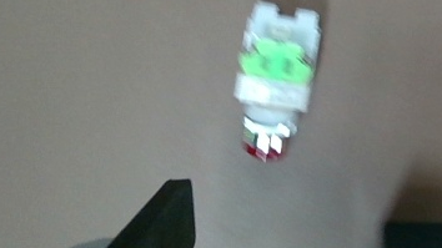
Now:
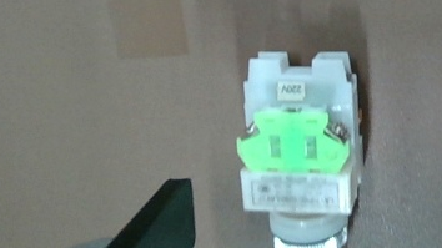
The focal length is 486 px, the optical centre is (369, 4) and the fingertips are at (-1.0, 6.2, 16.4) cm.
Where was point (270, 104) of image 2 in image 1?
[264, 35]
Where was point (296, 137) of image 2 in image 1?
[279, 58]
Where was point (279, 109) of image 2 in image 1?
[270, 39]
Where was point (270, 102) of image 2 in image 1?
[264, 34]
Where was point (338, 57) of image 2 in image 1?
[312, 14]
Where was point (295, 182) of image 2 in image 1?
[272, 86]
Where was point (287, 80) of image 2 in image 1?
[278, 23]
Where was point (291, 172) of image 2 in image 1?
[271, 79]
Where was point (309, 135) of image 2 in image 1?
[288, 58]
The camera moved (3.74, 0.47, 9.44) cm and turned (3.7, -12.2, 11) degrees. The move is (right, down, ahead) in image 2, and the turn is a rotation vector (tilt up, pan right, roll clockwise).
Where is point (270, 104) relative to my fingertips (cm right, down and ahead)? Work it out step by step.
In image 1: (264, 35)
Lens distortion: small
With the camera's turn undone = (264, 35) rotated by (-3.7, 12.2, -11) degrees = (379, 75)
Disparity in x = 379 - 270 = 109 px
Pixels from centre = 379 - 369 = 10 px
Depth = (focal length · move right - pixels from centre · move ahead) / disparity = (486 · 3.74 - 10 · 9.44) / 109 = (1817.64 - 94.4) / 109 = 1723.24 / 109 = 15.8 cm
Right of the camera = (x - centre x) · depth / focal length = (270 - 369) · 15.8 / 486 = -3.2 cm
Down from the camera = (y - centre y) · depth / focal length = (104 - 4) · 15.8 / 486 = 3.3 cm
Offset = (right, down, depth) - fingertips = (-3.2, 3.3, 15.8) - (-1.0, 6.2, 16.4) = (-2.2, -2.9, -0.6) cm
Between the fingers? no
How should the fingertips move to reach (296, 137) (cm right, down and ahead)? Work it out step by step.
In image 1: (279, 58)
Lens distortion: small
With the camera's turn undone = (279, 58) rotated by (-3.7, 12.2, -11) degrees = (397, 95)
Disparity in x = 397 - 296 = 101 px
Pixels from centre = 397 - 369 = 28 px
Depth = (focal length · move right - pixels from centre · move ahead) / disparity = (486 · 3.74 - 28 · 9.44) / 101 = (1817.64 - 264.32) / 101 = 1553.32 / 101 = 15.4 cm
Right of the camera = (x - centre x) · depth / focal length = (296 - 369) · 15.4 / 486 = -2.3 cm
Down from the camera = (y - centre y) · depth / focal length = (137 - 4) · 15.4 / 486 = 4.2 cm
Offset = (right, down, depth) - fingertips = (-2.3, 4.2, 15.4) - (-1.0, 6.2, 16.4) = (-1.3, -2.0, -1.0) cm
Between the fingers? no
